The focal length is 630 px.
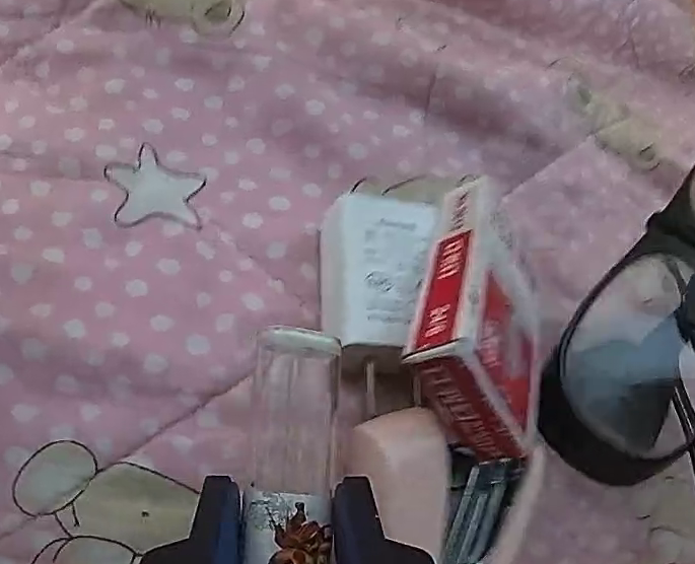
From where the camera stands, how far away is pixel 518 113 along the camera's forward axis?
0.700 ft

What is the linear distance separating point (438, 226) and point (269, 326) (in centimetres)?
5.3

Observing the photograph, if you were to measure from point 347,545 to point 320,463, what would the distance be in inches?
1.05

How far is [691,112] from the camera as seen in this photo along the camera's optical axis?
0.923 feet

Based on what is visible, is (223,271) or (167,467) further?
(223,271)

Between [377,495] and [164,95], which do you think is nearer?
[377,495]

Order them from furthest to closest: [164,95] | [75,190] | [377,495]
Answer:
[164,95] > [75,190] > [377,495]

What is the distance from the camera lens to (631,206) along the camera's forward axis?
0.756 feet

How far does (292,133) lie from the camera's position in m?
0.18

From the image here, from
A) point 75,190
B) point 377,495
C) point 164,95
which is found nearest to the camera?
point 377,495

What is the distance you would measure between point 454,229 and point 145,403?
8.9 cm

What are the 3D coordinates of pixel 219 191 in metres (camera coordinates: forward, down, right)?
(0.170, -0.026, -0.035)

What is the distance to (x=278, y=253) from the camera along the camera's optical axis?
0.17 m

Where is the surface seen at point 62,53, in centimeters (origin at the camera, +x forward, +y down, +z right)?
(16.7, -7.2, -8.5)

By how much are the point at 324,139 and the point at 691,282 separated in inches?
4.59

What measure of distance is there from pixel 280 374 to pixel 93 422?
46 millimetres

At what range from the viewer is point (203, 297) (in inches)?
6.15

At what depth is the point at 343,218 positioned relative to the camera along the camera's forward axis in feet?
0.53

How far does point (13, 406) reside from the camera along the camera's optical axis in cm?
12.8

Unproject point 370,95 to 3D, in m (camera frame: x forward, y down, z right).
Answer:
(0.196, -0.060, 0.008)

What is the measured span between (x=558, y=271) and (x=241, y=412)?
0.385 ft

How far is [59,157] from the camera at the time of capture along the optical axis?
15.7 centimetres
